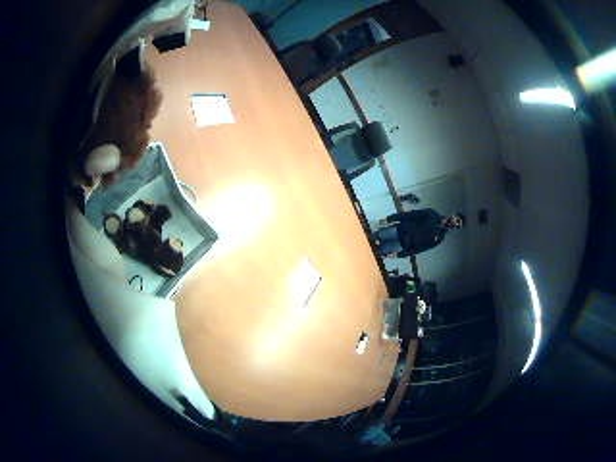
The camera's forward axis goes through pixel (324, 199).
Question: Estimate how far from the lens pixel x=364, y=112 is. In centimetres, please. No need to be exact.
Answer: 228 centimetres

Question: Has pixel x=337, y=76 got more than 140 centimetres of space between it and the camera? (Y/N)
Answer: Y

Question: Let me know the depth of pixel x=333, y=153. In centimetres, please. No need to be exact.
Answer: 128 centimetres

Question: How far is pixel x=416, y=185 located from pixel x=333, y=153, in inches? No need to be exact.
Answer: 76 inches

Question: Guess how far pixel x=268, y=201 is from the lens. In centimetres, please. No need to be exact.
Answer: 54 centimetres

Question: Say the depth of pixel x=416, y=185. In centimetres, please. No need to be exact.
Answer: 234 centimetres

